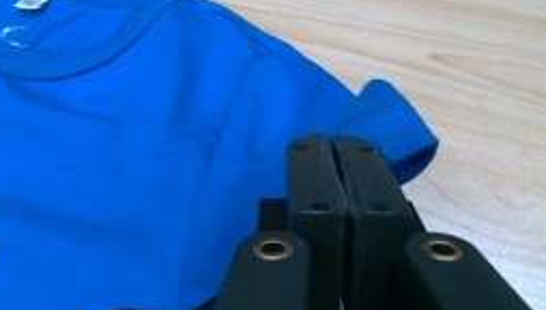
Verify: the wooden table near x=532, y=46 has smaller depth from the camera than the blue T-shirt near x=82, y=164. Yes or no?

No

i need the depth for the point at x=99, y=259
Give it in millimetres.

~157 millimetres

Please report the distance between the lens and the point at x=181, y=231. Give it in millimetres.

~163 millimetres

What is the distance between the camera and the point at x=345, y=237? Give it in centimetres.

~8.1 centimetres

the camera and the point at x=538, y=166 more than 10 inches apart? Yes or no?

No

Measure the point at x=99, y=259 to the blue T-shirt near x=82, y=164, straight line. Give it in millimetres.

~38 millimetres

